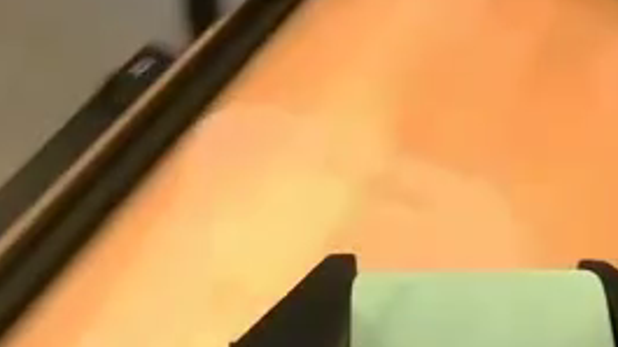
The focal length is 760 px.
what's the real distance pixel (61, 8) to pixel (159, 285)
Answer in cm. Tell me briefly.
Close to 166.6 centimetres.
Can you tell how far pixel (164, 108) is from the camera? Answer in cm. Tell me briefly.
About 41.5 centimetres from the camera.
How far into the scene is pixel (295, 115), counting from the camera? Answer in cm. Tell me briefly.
Looks like 43.9 centimetres.
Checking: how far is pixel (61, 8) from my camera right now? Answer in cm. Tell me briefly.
The camera is 188.6 centimetres from pixel (61, 8).
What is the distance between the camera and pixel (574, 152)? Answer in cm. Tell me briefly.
Roughly 43.1 centimetres.
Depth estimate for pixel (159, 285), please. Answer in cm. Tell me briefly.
Roughly 36.8 centimetres from the viewpoint.
